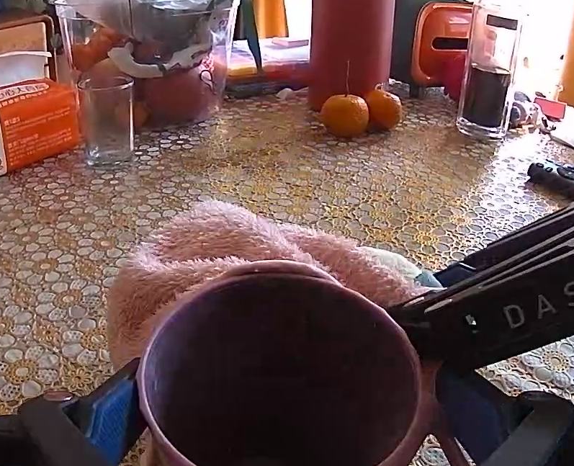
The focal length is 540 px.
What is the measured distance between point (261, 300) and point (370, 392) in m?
0.042

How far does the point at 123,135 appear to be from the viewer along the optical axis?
0.500 metres

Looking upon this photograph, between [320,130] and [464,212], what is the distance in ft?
0.729

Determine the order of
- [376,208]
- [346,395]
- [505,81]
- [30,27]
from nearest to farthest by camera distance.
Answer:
[346,395]
[376,208]
[505,81]
[30,27]

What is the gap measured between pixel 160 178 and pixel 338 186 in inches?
6.35

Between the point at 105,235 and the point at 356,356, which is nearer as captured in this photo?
the point at 356,356

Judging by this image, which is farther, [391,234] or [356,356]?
[391,234]

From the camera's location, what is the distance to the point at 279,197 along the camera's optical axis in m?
0.458

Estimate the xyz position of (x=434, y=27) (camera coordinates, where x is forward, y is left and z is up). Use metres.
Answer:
(0.696, -0.205, 0.287)

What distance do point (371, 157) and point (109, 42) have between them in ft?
1.021

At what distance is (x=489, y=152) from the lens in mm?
580

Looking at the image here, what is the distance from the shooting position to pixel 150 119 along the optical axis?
0.593m

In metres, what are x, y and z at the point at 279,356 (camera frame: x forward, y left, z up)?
(0.167, 0.002, -0.039)

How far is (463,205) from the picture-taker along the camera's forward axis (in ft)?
1.520

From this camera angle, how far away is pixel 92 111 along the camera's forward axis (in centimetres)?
48.2

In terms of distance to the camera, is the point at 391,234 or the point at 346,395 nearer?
the point at 346,395

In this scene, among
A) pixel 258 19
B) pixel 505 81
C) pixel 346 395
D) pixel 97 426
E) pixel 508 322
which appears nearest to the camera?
pixel 97 426

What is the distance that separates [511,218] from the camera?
44.7 centimetres

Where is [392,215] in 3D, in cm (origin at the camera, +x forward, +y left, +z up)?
(43.9, -8.6, 1.4)

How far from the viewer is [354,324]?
0.502 feet

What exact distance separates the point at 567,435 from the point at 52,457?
87 millimetres

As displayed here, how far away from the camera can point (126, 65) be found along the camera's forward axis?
21.99 inches

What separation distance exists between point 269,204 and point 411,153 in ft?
0.656
